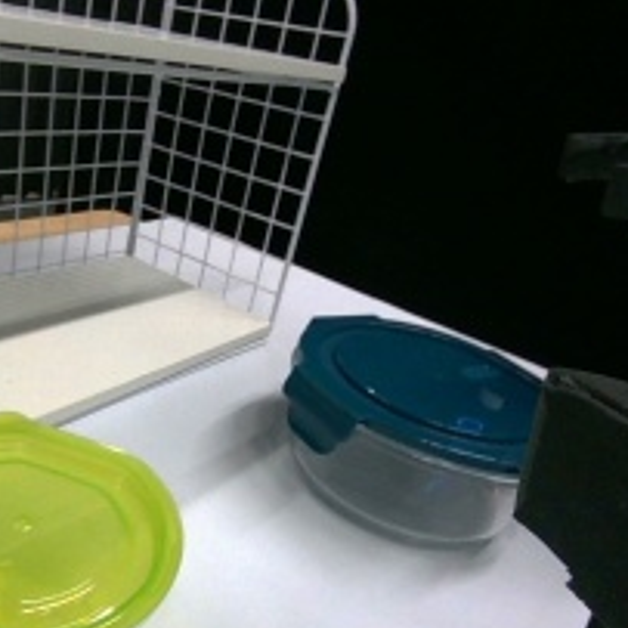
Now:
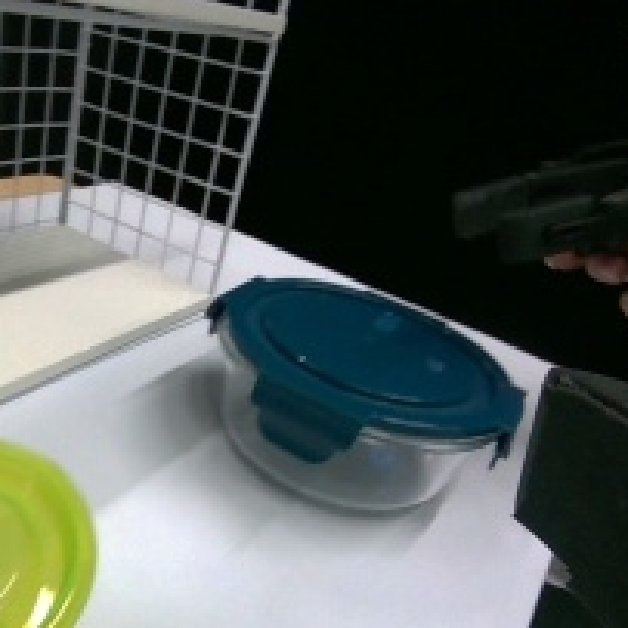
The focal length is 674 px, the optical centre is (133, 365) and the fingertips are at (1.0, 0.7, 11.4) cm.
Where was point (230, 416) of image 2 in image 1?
[295, 438]
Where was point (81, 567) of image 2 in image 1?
[170, 553]
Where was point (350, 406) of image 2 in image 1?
[417, 437]
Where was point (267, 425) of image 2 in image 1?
[333, 450]
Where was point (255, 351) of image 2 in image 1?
[326, 381]
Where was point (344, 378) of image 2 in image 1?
[413, 411]
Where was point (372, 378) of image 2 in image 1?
[440, 413]
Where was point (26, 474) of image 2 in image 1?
[119, 471]
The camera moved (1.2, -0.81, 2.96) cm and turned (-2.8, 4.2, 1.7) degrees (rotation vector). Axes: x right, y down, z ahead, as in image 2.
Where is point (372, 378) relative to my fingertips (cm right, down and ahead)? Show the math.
Match in image 1: (440, 413)
Lens distortion: too large to triangulate
Estimated depth ~ 30.4 cm
Right of the camera = (x - centre x) * depth / focal length = (372 - 133) * 30.4 / 674 = 10.8 cm
Down from the camera = (y - centre y) * depth / focal length = (378 - 365) * 30.4 / 674 = 0.6 cm
From the fingertips = (right, down, depth) - fingertips = (10.8, 0.6, 30.4) - (1.0, 0.7, 11.4) = (9.8, -0.1, 19.0) cm
Would the fingertips close on that exact spot? no
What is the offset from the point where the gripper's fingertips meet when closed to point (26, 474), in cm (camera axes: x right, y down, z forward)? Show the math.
Match in image 1: (119, 471)
Lens distortion: small
Without the rotation = (119, 471) rotated by (2.8, -4.2, -1.7) degrees = (72, 439)
Disparity in x = 72 - 26 = 46 px
Pixels from centre = 72 - 133 = -61 px
Depth = (focal length * move right - pixels from centre * move ahead) / disparity = (674 * 1.2 - (-61) * 2.96) / 46 = (808.8 - (-180.56)) / 46 = 989.36 / 46 = 21.5 cm
Right of the camera = (x - centre x) * depth / focal length = (26 - 133) * 21.5 / 674 = -3.4 cm
Down from the camera = (y - centre y) * depth / focal length = (474 - 365) * 21.5 / 674 = 3.5 cm
From the fingertips = (right, down, depth) - fingertips = (-3.4, 3.5, 21.5) - (1.0, 0.7, 11.4) = (-4.4, 2.8, 10.1) cm
Would the fingertips close on that exact spot? no
